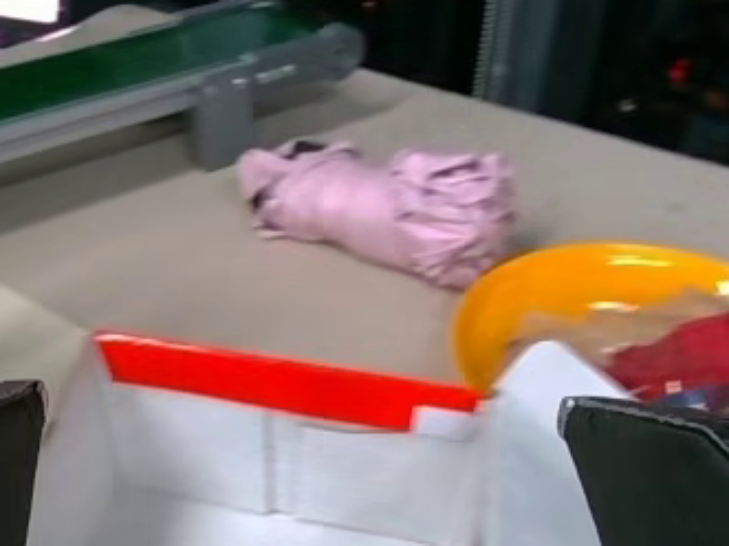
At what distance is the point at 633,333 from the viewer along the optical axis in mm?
439

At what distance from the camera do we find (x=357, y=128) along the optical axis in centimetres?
68.5

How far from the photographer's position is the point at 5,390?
0.090m

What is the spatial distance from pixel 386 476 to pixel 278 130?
1.312 feet

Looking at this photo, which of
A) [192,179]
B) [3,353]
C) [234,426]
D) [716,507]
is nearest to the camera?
[716,507]

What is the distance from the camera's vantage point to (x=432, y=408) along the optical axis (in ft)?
1.001

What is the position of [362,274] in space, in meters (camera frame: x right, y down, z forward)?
(-0.002, 0.001, 0.516)

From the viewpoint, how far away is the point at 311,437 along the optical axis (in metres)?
0.320

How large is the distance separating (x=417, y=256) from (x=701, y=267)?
0.483ft

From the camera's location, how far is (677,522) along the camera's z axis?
0.082 m

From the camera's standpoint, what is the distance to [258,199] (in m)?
0.533

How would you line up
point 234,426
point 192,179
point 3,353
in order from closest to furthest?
1. point 234,426
2. point 3,353
3. point 192,179

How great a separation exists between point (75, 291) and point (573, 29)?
2.131 ft

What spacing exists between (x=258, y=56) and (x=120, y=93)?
0.108 m

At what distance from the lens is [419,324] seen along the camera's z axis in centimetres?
47.7

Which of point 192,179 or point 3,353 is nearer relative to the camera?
point 3,353

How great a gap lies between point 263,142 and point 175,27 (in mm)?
101

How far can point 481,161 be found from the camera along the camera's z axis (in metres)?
0.494

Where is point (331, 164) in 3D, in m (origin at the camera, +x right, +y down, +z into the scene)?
(-0.020, -0.063, 0.525)

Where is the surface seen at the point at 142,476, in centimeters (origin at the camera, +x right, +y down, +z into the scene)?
(-9.2, 8.4, 35.1)

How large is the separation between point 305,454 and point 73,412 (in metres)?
0.087

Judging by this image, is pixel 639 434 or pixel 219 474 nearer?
pixel 639 434

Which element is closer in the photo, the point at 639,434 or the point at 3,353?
the point at 639,434
